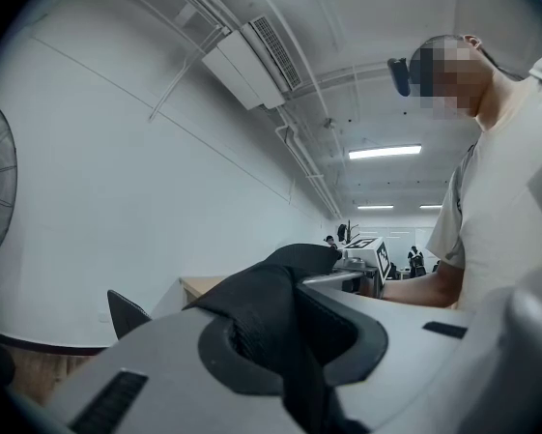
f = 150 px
Q: Say whether the spot at (324, 231) is located less than 3 m from the camera that shot this. True or false?
A: false
Q: How far back from the lens is the spot at (410, 175)?
A: approximately 3.26 m
Q: Would you say the spot at (345, 189) or the spot at (391, 104) is farther from the camera?
A: the spot at (345, 189)
Q: I want to know how far the spot at (187, 116) is from the camera.
A: approximately 1.23 m
Q: Say how far the spot at (410, 175) is from the spot at (345, 189).
A: approximately 2.35 m
Q: is the spot at (345, 208) further away than 4 m from cam
True or false?
A: true
Q: dist the spot at (391, 104) to the spot at (340, 195)?
A: approximately 4.08 m
